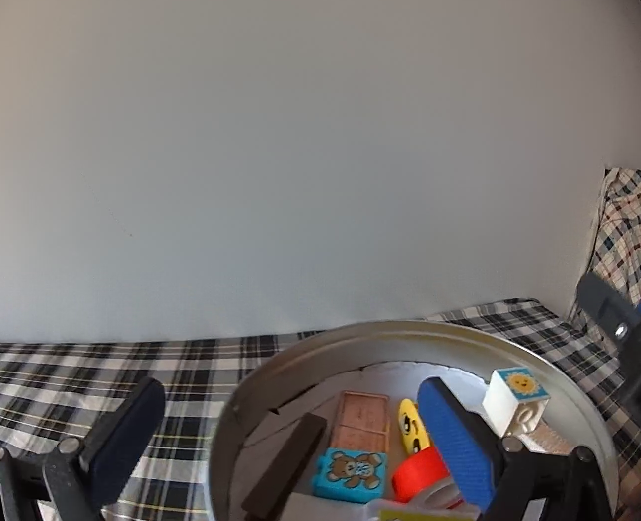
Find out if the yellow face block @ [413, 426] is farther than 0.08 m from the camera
yes
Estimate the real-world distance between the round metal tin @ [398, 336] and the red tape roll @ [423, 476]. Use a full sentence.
The estimated distance from the red tape roll @ [423, 476] to the round metal tin @ [398, 336] is 0.146 m.
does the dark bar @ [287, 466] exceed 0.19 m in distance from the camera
no
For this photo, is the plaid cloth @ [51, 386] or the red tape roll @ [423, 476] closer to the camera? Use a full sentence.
Comparing the plaid cloth @ [51, 386] with the red tape roll @ [423, 476], the nearer to the camera is the red tape roll.
